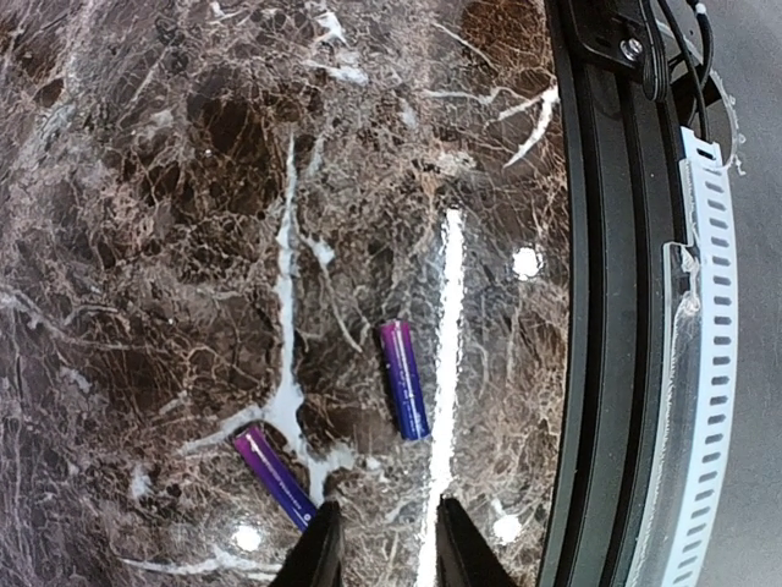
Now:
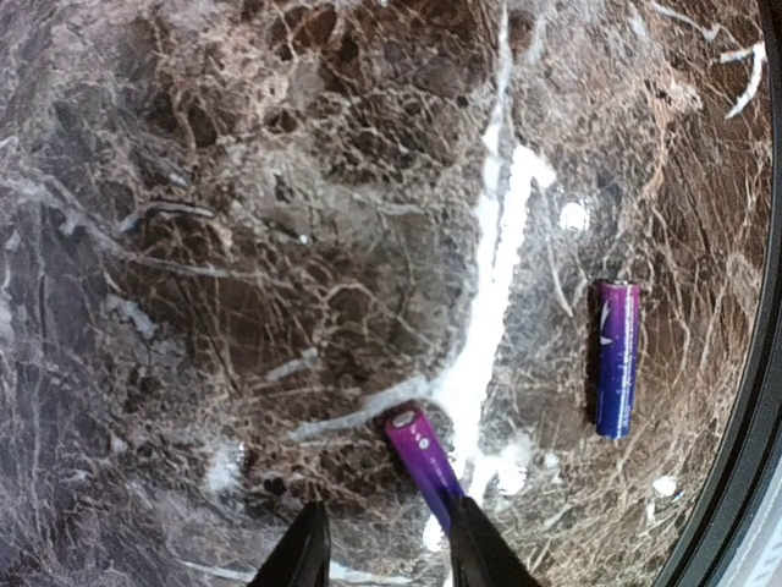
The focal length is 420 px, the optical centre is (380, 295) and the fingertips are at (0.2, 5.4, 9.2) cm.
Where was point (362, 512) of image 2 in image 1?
[235, 508]
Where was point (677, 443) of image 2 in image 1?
[503, 444]
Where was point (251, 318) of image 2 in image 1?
[145, 374]
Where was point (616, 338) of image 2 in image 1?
[393, 362]
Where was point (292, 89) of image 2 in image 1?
[156, 225]
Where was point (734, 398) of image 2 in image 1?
[563, 399]
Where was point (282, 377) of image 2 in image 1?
[168, 411]
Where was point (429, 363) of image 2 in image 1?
[259, 395]
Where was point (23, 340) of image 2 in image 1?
[7, 401]
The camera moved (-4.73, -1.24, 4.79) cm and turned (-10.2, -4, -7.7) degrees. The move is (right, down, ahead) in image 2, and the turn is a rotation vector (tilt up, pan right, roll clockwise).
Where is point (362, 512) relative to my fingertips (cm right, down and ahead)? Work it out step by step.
Same point in image 1: (235, 508)
Lens distortion: too large to triangulate
Estimated depth ~ 10.3 cm
Right of the camera ~ -0.5 cm
Down from the camera ~ 5.8 cm
From the fingertips = (right, down, depth) - fingertips = (-0.5, 5.8, 10.3) - (0.2, 5.4, 9.2) = (-0.7, 0.4, 1.1) cm
Between the fingers? maybe
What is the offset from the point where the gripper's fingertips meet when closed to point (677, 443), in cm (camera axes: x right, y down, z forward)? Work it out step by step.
Same point in image 1: (503, 444)
Lens distortion: too large to triangulate
Estimated depth ~ 11.1 cm
Right of the camera ~ 10.0 cm
Down from the camera ~ 5.0 cm
From the fingertips = (right, down, depth) - fingertips = (10.0, 5.0, 11.1) - (0.2, 5.4, 9.2) = (9.8, -0.4, 1.9) cm
Between the fingers? no
